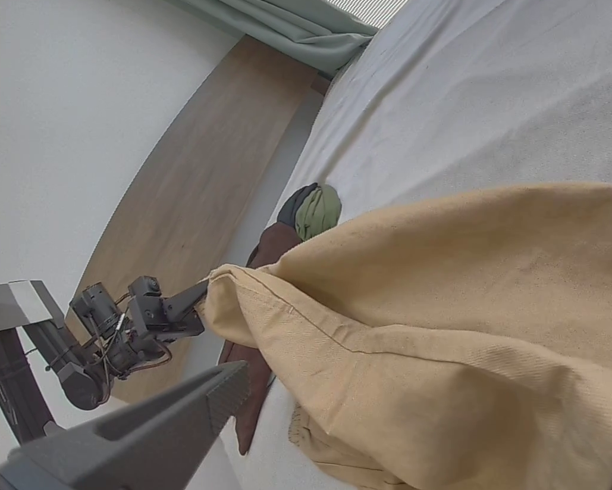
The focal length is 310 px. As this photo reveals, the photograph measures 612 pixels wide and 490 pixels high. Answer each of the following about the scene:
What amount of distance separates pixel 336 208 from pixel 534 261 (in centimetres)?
41.8

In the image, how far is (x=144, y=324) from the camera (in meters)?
0.37

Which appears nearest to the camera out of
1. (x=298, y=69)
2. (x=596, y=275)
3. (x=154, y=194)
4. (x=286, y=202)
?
(x=596, y=275)

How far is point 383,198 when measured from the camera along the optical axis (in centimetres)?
38.8

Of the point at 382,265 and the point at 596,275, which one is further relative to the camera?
the point at 382,265

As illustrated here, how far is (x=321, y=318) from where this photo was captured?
0.23 metres

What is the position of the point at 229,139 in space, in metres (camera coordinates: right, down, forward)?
(-0.300, -0.388, 1.149)

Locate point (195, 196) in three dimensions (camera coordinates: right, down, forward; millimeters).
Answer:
(-383, -160, 1067)

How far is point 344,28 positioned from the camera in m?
1.08

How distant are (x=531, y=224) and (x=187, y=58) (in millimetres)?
1481

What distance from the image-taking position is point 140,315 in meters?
0.38

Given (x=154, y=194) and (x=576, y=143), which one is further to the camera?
(x=154, y=194)

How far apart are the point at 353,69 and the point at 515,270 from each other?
1.16 m

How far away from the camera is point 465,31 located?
0.36 m

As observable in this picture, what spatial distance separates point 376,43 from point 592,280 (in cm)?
110.3

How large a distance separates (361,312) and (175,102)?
123.0cm

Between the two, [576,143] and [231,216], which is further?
[231,216]

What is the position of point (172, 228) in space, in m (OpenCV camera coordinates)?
(-0.442, -0.046, 1.022)

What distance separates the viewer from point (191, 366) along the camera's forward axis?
0.96 metres

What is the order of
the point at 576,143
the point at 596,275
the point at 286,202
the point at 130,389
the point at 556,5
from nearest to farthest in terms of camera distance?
1. the point at 596,275
2. the point at 576,143
3. the point at 556,5
4. the point at 286,202
5. the point at 130,389

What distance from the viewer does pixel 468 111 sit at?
0.928ft

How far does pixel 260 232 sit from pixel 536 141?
1026mm

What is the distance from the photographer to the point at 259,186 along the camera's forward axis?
1181mm
